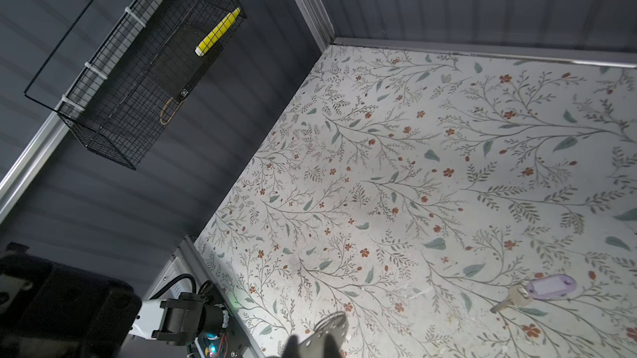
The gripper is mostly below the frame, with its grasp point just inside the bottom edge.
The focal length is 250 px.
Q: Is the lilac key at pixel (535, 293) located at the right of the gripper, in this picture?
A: Yep
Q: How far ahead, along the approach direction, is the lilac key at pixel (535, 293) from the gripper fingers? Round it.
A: Approximately 18 centimeters
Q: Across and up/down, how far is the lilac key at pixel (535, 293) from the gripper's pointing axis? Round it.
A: 29 centimeters to the right; 15 centimeters down
